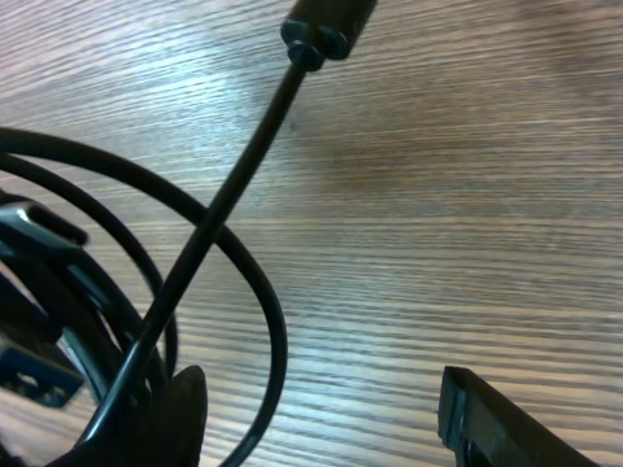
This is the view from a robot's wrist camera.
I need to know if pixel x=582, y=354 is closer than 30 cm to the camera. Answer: yep
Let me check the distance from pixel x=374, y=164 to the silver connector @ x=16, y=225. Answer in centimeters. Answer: 11.5 cm
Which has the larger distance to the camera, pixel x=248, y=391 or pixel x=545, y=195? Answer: pixel x=248, y=391
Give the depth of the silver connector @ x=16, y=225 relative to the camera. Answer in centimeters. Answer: 9.1 cm
